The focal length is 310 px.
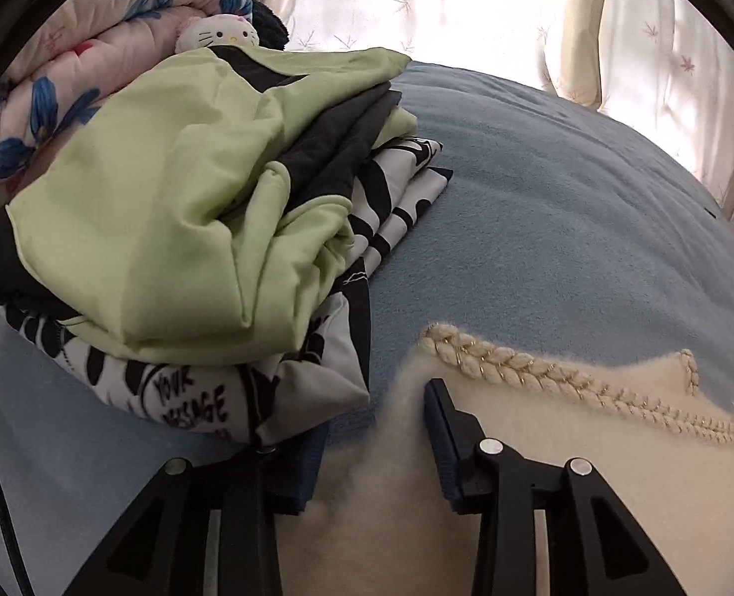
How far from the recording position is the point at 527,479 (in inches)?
2.35

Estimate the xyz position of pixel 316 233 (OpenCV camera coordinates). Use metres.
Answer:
(-0.013, -0.017, 0.080)

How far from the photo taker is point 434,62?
0.710 metres

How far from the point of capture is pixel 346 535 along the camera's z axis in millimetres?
85

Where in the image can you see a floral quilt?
(51, 103)

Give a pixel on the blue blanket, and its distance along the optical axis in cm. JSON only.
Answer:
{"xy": [550, 212], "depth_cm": 21.4}

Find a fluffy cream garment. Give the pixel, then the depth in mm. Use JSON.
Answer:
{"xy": [600, 452], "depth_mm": 93}

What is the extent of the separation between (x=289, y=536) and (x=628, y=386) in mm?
169

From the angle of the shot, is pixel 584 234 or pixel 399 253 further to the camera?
pixel 584 234

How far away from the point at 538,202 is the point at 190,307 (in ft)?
0.842

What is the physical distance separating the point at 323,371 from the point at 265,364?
1.8cm

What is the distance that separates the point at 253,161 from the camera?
8.0 cm

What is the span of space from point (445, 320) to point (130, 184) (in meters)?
0.171

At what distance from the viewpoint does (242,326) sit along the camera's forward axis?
64mm

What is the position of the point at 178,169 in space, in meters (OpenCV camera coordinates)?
(-0.057, -0.039, 0.074)

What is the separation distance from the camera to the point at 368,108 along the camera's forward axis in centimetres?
13.7

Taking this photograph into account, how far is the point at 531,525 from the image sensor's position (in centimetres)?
4.5

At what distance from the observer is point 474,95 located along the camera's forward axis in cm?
41.2

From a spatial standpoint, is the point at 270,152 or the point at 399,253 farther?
the point at 399,253

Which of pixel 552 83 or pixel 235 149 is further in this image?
pixel 552 83
